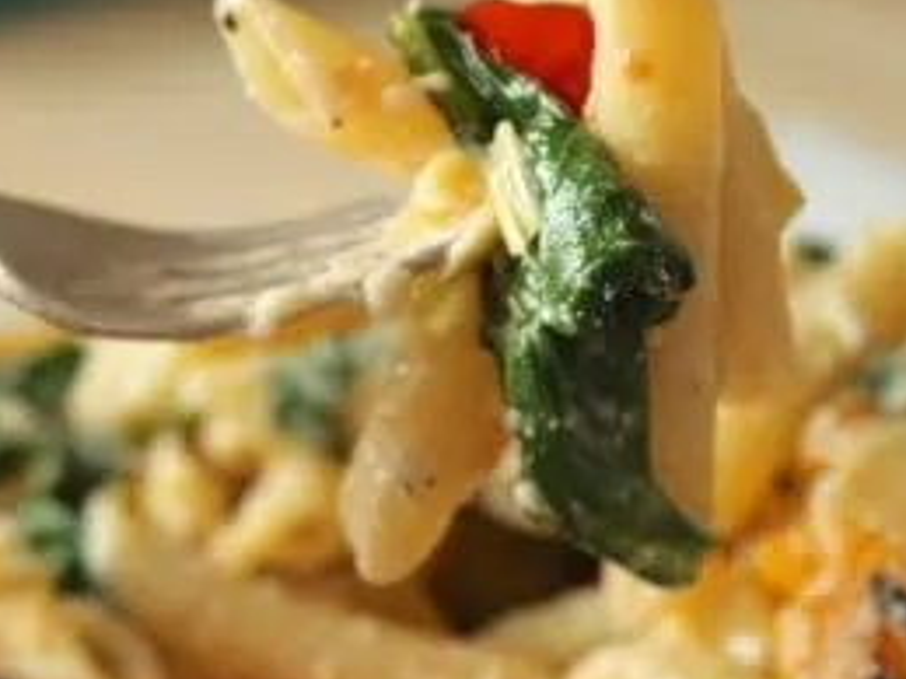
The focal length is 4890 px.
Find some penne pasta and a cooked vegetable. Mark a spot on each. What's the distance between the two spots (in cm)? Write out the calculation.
Penne pasta: pixel (666, 162), depth ≈ 39.8 cm
Cooked vegetable: pixel (568, 306), depth ≈ 39.1 cm
Gap across the image ≈ 1.5 cm
Depth gap = 39.8 - 39.1 = 0.7 cm
Distance = sqrt(gap across the image^2 + depth gap^2) = sqrt(1.5^2 + 0.7^2) = 1.7 cm
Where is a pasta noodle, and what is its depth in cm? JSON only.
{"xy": [337, 659], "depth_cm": 50.3}
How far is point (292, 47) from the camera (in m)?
0.406
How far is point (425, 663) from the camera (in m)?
0.501
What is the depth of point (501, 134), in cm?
40.2
